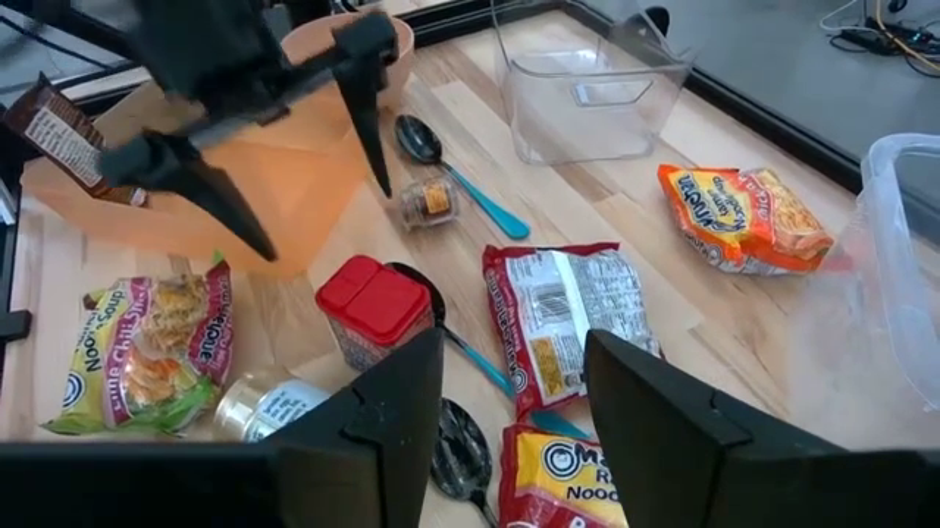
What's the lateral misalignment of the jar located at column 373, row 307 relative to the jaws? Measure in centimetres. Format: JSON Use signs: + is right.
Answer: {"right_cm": -6.9}
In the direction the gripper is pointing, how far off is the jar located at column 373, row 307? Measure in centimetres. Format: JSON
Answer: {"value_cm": 17.0}
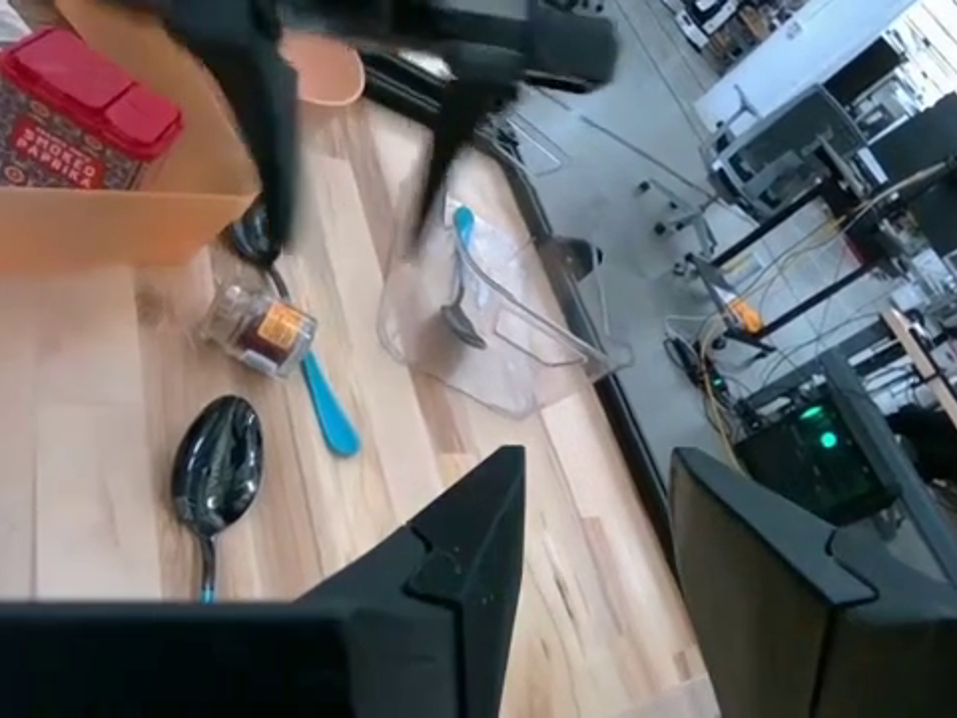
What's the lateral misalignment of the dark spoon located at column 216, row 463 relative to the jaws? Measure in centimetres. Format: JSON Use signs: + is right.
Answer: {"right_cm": -16.4}
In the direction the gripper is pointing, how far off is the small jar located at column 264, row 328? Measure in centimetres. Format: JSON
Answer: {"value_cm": 25.1}
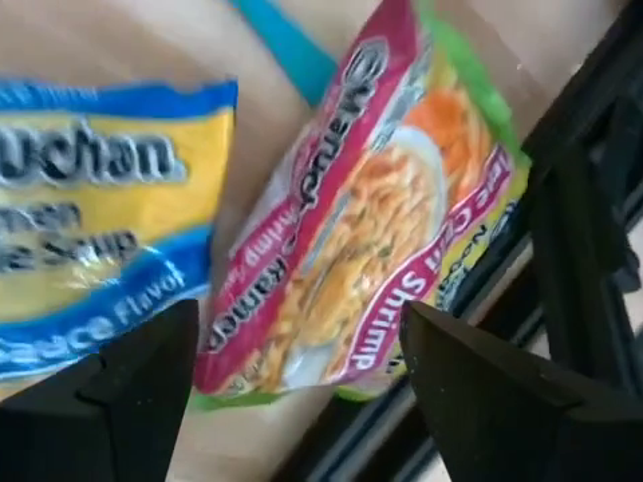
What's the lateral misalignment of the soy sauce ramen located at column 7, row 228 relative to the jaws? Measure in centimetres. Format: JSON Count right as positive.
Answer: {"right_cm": -7.2}
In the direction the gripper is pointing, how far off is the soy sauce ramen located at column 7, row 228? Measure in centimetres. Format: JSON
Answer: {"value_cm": 0.5}
